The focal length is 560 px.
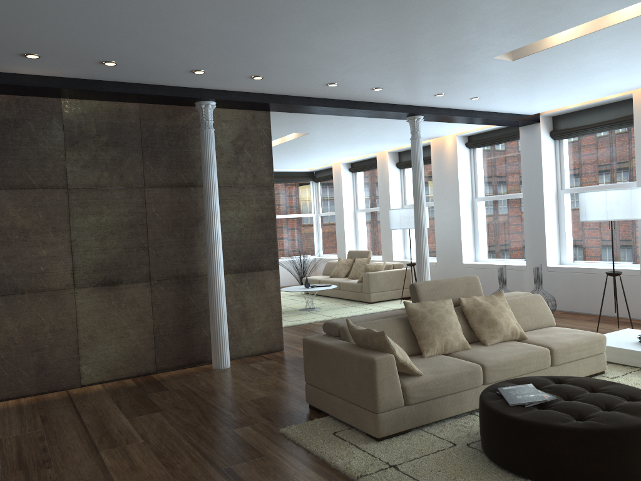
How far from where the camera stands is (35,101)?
213 inches

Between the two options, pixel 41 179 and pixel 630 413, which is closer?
pixel 630 413

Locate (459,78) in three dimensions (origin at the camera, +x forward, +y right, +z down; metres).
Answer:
(6.01, 1.50, -1.75)

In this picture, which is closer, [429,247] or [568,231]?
[568,231]

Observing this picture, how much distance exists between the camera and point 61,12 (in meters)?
3.70

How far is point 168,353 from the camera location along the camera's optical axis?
6040 mm

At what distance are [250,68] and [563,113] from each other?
5.47 meters

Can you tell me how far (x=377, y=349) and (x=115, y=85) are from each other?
3.62 m

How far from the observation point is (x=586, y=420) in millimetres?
3021

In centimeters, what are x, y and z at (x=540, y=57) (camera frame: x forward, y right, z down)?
(537, 213, -177)

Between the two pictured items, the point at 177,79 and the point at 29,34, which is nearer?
the point at 29,34

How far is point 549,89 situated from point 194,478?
5949 mm

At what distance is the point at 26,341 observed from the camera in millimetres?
5352

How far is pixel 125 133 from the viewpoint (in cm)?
583

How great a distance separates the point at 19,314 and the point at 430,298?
3.88 meters

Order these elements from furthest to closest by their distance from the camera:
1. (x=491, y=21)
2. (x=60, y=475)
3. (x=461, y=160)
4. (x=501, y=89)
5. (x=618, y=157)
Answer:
(x=461, y=160)
(x=618, y=157)
(x=501, y=89)
(x=491, y=21)
(x=60, y=475)

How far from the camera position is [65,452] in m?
3.89

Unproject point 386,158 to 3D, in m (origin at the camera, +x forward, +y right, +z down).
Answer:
(11.88, 1.41, -1.75)

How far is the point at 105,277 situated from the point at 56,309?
0.55 metres

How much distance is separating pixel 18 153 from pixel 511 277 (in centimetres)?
734

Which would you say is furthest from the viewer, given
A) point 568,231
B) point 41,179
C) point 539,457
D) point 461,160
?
point 461,160

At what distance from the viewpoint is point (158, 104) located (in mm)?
6010

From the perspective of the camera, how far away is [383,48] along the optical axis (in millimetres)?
4835
